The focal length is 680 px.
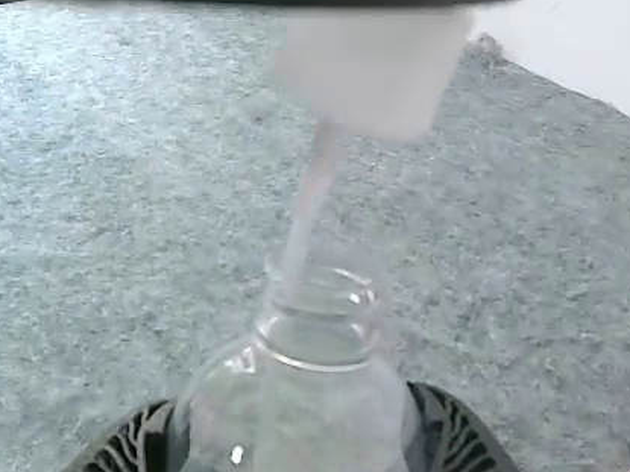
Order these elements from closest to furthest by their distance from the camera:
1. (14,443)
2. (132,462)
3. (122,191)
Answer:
(132,462) < (14,443) < (122,191)

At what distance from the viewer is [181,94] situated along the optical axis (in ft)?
1.344

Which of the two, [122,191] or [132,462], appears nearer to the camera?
[132,462]

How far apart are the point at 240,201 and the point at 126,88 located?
125 millimetres

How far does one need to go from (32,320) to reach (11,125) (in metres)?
0.148

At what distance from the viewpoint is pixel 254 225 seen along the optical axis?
0.329 m

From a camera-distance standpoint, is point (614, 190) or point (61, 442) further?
point (614, 190)

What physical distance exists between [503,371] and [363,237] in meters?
0.095

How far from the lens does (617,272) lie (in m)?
0.326

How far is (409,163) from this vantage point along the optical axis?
0.380 m

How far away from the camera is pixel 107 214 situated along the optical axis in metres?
0.330

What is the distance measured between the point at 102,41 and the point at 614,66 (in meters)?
0.337

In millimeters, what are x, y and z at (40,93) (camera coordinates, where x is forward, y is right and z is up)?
(406, -159, 83)

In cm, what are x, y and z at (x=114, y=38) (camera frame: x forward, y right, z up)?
(45.7, -13.1, 12.8)

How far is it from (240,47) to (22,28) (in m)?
0.146

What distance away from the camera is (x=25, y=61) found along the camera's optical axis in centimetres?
43.3

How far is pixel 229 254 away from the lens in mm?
313

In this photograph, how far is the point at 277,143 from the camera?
380 millimetres

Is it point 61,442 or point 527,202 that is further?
point 527,202

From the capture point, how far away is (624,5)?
0.445 meters

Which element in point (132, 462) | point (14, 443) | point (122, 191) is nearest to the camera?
point (132, 462)

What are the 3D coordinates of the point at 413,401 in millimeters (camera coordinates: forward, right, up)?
(120, 17, -29)

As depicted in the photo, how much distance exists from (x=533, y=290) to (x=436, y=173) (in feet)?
0.306
